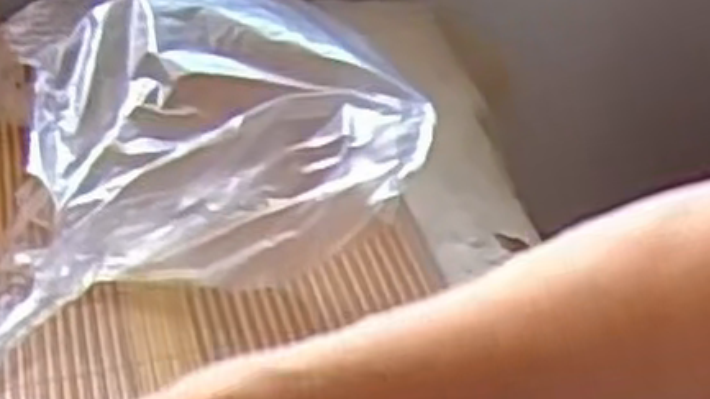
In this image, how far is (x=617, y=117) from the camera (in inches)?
60.39

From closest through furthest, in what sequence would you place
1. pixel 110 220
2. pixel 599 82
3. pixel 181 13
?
pixel 110 220
pixel 181 13
pixel 599 82

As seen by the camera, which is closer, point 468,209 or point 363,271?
point 363,271

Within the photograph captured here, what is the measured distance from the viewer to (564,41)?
1.442m

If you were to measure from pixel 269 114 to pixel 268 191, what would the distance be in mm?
48

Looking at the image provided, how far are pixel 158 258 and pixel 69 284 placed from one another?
67 mm

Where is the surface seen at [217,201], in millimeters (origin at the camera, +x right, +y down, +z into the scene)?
(-87, 1, 765)

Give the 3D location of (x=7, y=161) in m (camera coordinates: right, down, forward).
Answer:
(-0.266, -0.029, 0.918)

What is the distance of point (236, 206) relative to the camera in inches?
29.99

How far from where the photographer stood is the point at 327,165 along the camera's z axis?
73.3cm

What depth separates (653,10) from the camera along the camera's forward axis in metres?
1.445

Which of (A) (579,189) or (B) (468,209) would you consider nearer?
(B) (468,209)

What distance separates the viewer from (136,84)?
0.776m

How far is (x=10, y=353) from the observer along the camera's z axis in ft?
2.436

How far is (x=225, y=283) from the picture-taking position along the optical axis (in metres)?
0.769

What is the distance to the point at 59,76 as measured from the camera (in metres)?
0.793

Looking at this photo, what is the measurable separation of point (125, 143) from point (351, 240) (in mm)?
153

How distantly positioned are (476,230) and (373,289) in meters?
0.105

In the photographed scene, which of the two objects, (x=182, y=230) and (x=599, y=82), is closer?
(x=182, y=230)

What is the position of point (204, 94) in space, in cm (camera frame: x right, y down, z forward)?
(-9.5, -6.6, 76.2)

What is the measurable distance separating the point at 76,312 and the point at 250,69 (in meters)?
0.192

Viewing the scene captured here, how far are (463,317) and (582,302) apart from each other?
3.0 centimetres

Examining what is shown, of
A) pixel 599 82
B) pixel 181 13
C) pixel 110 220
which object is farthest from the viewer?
pixel 599 82
